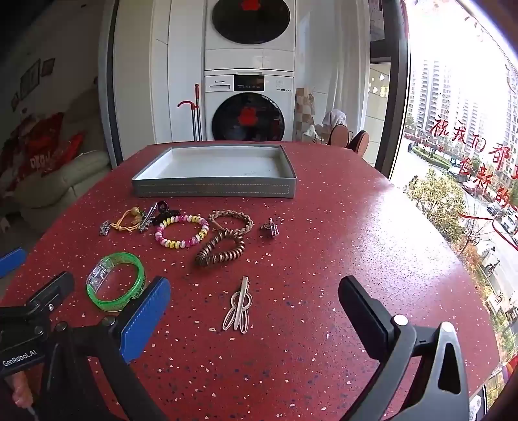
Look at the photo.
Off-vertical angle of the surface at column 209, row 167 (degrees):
89
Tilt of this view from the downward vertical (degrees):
57
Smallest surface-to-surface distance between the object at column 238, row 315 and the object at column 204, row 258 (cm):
2.5
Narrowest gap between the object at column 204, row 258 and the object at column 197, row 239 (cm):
1.8
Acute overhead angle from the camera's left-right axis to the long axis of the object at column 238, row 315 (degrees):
81
